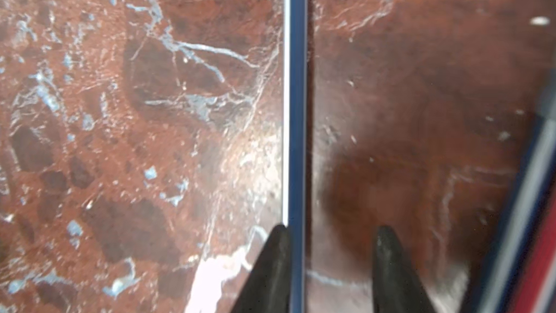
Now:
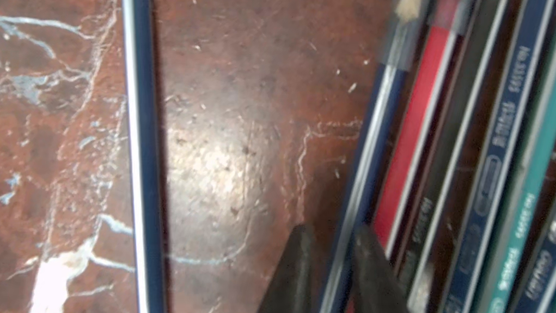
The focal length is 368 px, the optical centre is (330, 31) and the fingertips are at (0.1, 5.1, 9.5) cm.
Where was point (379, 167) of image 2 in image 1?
[532, 221]
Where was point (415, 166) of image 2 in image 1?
out of view
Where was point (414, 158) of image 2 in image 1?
out of view
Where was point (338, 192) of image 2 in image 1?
[485, 239]
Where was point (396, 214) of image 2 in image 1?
[550, 271]
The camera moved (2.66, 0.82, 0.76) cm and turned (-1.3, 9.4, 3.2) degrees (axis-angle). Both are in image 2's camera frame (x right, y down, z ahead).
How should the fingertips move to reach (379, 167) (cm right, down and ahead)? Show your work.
Match in image 1: (532, 221)
Lens distortion: small
With the camera's turn undone = (532, 221) rotated by (1.3, -9.4, -3.2) degrees = (467, 188)
Disparity in x = 467 - 379 = 88 px
Pixels from centre = 467 - 330 = 137 px
Depth = (focal length * move right - pixels from centre * move ahead) / disparity = (368 * 2.66 - 137 * 0.76) / 88 = (978.88 - 104.12) / 88 = 874.76 / 88 = 9.9 cm
Right of the camera ~ 1.3 cm
Down from the camera ~ 3.4 cm
Offset = (right, down, depth) - fingertips = (1.3, 3.4, 9.9) - (0.1, 5.1, 9.5) = (1.2, -1.7, 0.4) cm
Between the fingers? maybe
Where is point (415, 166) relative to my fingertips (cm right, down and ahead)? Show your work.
Match in image 1: out of view, so can't triangulate
Estimated depth ~ 9.7 cm
Right of the camera ~ 2.3 cm
Down from the camera ~ 3.3 cm
Offset = (right, down, depth) - fingertips = (2.3, 3.3, 9.7) - (0.1, 5.1, 9.5) = (2.2, -1.8, 0.2) cm
Between the fingers? maybe
